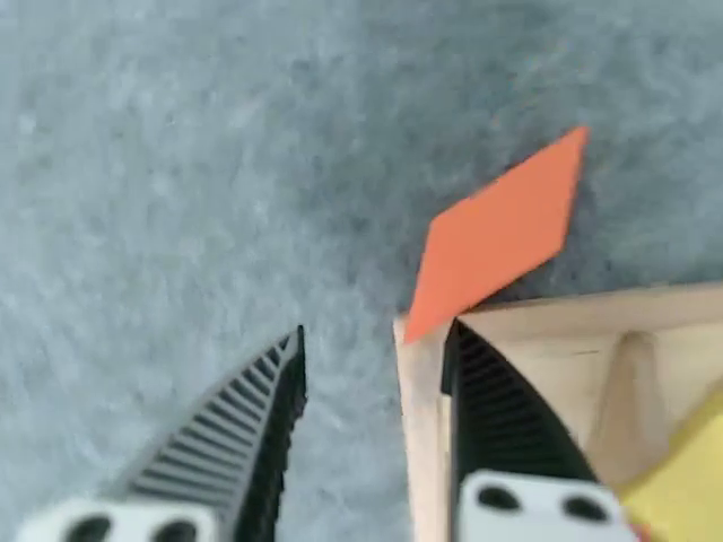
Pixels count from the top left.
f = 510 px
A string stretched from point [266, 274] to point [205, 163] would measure 3.6 cm.
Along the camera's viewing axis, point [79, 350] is 16.2 cm out.
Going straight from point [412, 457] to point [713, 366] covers 8.8 cm.
